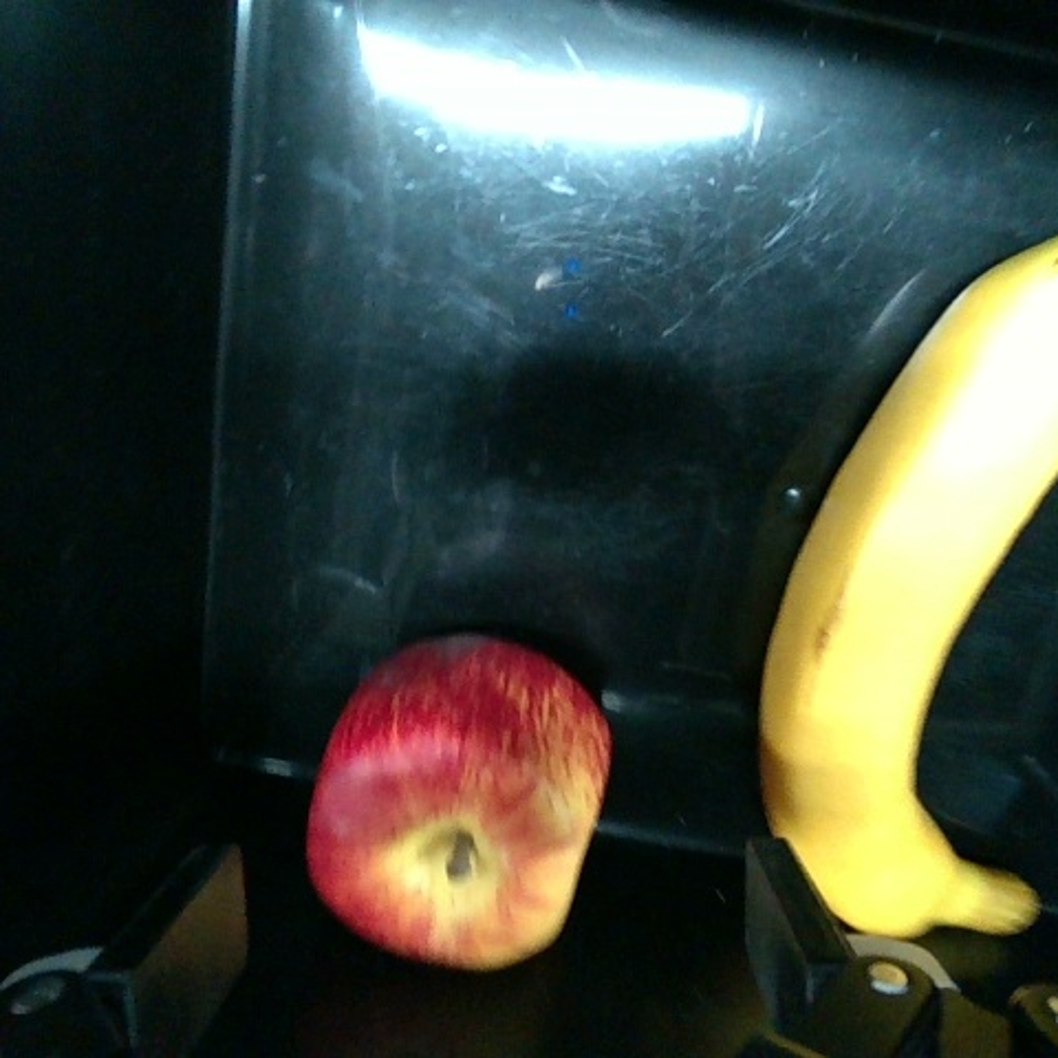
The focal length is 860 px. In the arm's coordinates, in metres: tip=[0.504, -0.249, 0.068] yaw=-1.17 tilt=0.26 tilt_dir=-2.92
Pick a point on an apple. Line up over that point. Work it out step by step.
Apple: at (461, 799)
Spot straight below the gripper: (507, 807)
Offset right in the picture ~ -0.010 m
Offset up in the picture ~ 0.002 m
Picture right, in the arm's axes = (cos(yaw), sin(yaw)) = (cos(-1.17), sin(-1.17)) = (0.390, -0.921)
Picture up, in the arm's axes = (-sin(yaw), cos(yaw)) = (0.921, 0.390)
Move = offset right * picture right + offset up * picture up = -0.010 * (0.390, -0.921) + 0.002 * (0.921, 0.390) = (-0.002, 0.010) m
New position = tip + move = (0.504, -0.249) + (-0.002, 0.010) = (0.502, -0.239) m
Length of the move = sqrt((-0.002)**2 + 0.010**2) = 0.010 m
Lined up to begin with (within 0.02 m)? 0.010 < 0.02, so yes
